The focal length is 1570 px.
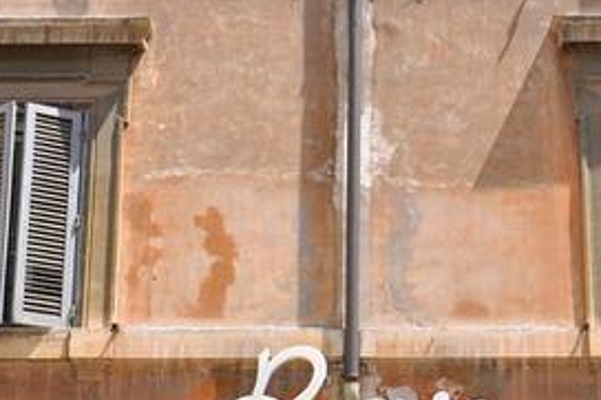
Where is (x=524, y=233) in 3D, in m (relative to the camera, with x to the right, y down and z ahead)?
(1.45, 0.21, 10.06)

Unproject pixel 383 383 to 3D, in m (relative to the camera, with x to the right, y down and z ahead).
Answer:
(0.52, 1.15, 9.75)

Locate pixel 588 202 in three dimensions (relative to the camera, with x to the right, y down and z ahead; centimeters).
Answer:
(186, 1, 1006)

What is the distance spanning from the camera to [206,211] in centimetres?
1024

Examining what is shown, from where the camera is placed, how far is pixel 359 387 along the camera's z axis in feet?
31.8

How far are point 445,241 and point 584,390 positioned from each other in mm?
1310

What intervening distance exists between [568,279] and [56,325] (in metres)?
3.27

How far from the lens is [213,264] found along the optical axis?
10124 millimetres

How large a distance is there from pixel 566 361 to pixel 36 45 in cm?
404

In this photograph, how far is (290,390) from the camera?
32.1ft

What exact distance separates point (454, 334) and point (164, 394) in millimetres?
1856

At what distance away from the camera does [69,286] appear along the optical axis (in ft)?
32.9

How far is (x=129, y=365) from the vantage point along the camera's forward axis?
32.3 feet

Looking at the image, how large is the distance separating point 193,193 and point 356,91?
126 centimetres

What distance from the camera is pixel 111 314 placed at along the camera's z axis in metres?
9.99

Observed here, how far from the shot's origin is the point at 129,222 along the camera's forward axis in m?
10.3

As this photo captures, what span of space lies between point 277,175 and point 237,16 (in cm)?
116

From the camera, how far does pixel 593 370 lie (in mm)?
9688
